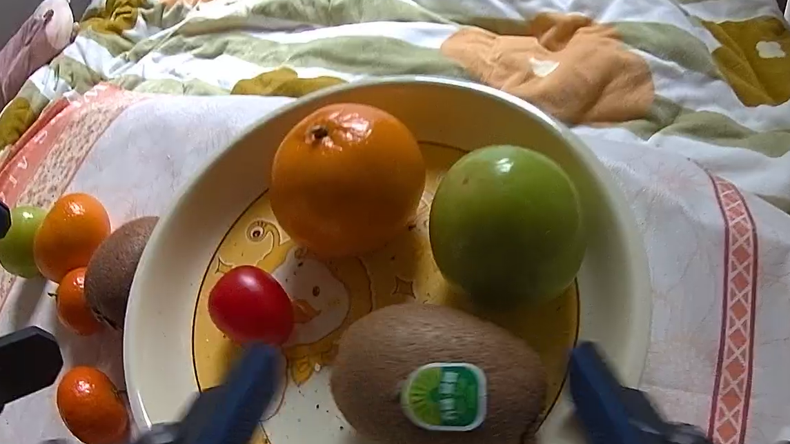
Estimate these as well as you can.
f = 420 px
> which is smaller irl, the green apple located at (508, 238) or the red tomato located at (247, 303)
the red tomato
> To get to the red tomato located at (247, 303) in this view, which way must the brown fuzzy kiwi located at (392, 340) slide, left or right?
left
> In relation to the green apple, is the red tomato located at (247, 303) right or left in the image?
left
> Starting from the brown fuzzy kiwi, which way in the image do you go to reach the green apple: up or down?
up
